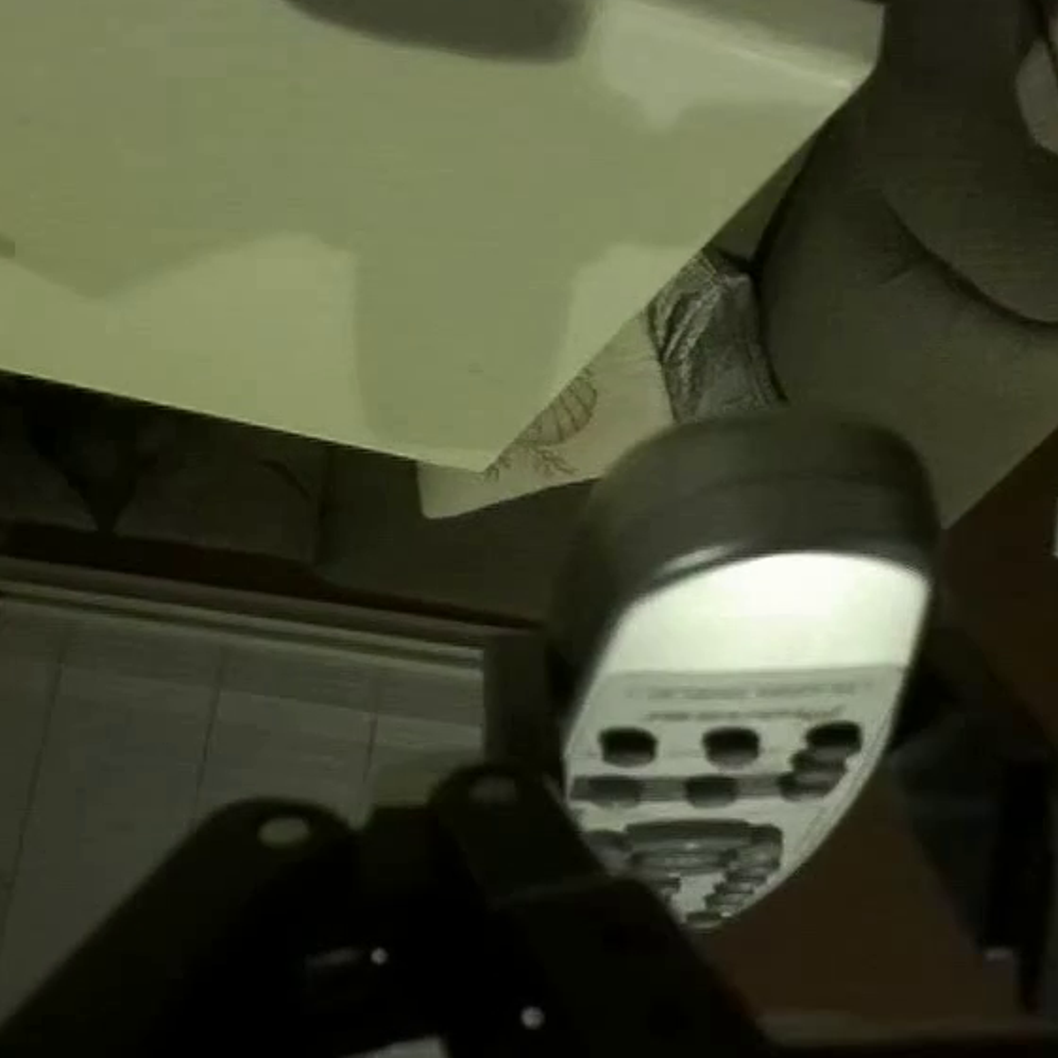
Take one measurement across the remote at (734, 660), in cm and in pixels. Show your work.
Real size ≈ 3.9 cm
Edges: (556, 601), (898, 715)
Size in pixels = √((898 − 556)² + (715 − 601)²) = 360 px
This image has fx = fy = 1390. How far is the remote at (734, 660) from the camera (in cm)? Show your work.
Distance = focal length × real size ÷ size in pixels = 1390 × 3.9 ÷ 360 = 15.1 cm
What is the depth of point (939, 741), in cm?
15.2
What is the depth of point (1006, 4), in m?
1.56
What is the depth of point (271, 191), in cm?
30.7
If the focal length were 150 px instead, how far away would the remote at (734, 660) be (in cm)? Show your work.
Distance = focal length × real size ÷ size in pixels = 150 × 3.9 ÷ 360 = 1.6 cm
